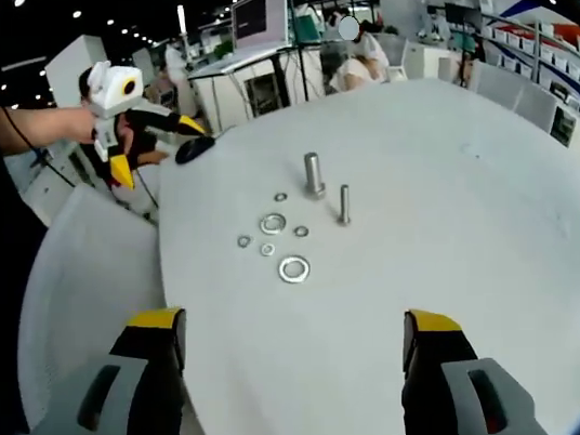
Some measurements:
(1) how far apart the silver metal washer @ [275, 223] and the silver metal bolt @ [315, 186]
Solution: Close to 2.9 in.
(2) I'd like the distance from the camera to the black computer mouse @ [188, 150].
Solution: About 19.3 in.
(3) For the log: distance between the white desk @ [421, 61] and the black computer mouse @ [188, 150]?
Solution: It's about 121.2 in.
